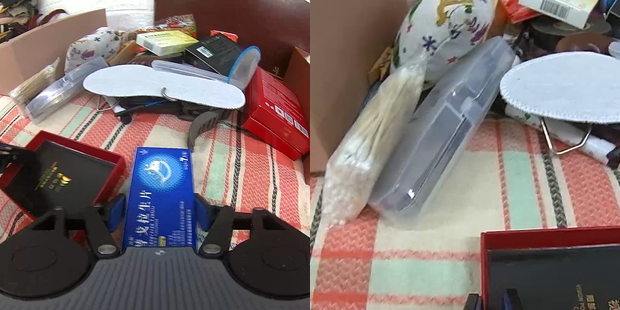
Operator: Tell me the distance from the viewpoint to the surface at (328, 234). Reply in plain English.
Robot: Roughly 19.0 cm.
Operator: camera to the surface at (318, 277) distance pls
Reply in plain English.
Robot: About 16.9 cm from the camera.
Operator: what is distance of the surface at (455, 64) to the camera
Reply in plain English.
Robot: Somewhere near 23.3 cm.
